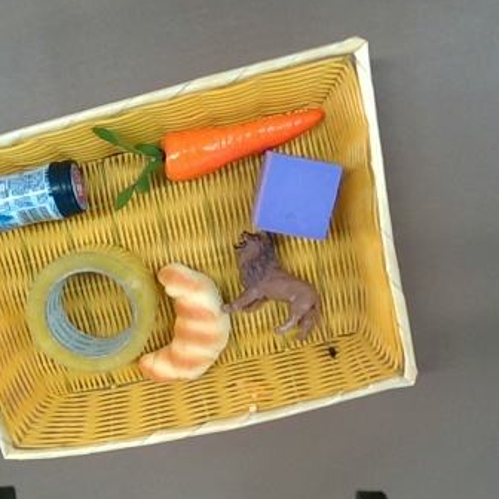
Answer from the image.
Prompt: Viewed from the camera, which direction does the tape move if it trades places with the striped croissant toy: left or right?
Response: right

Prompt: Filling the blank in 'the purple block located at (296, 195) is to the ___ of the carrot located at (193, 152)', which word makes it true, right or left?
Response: right

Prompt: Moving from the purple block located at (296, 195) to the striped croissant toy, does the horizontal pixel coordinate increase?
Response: no

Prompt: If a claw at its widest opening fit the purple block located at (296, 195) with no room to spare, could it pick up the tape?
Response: no

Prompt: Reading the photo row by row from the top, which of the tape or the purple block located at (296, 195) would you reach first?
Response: the purple block

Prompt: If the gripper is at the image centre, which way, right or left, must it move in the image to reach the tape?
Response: left

